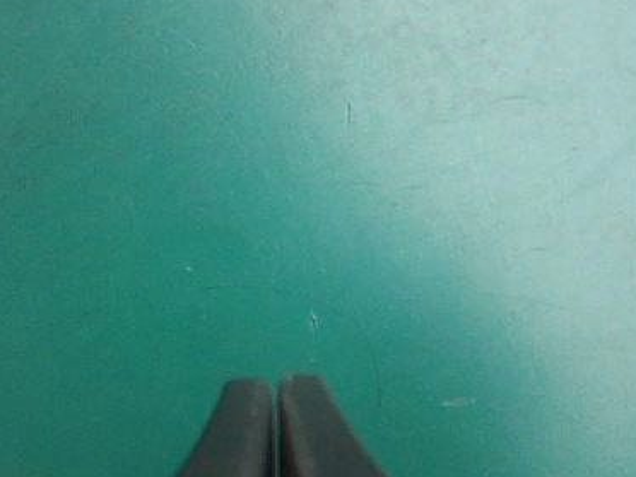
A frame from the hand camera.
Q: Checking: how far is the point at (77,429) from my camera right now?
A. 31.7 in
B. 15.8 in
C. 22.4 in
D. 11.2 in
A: D.
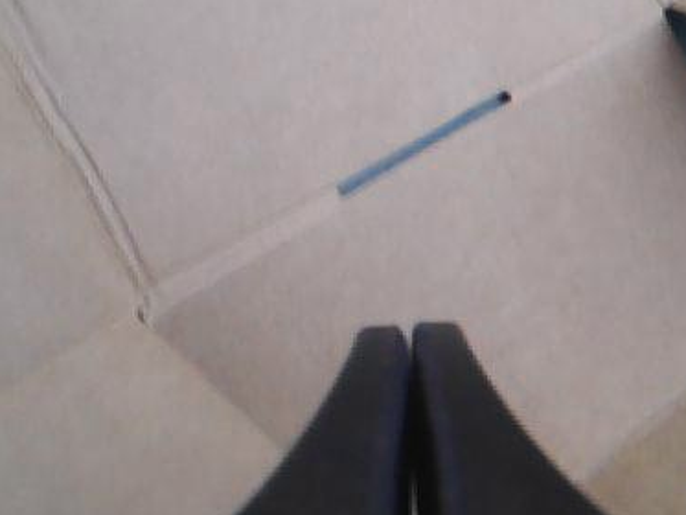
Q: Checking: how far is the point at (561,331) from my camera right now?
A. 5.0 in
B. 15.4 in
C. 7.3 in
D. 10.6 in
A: D.
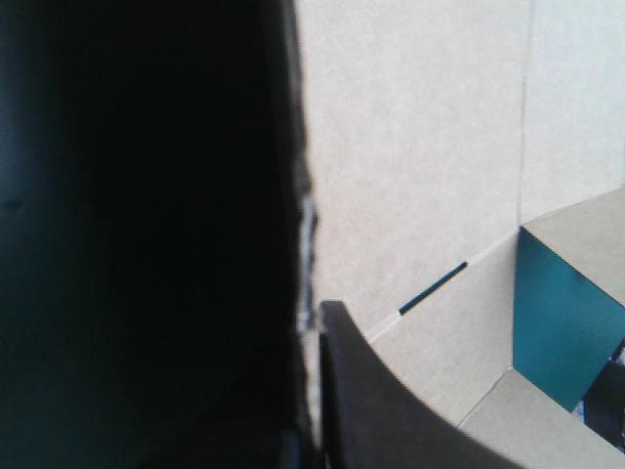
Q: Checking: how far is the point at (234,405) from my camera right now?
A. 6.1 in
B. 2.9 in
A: B.
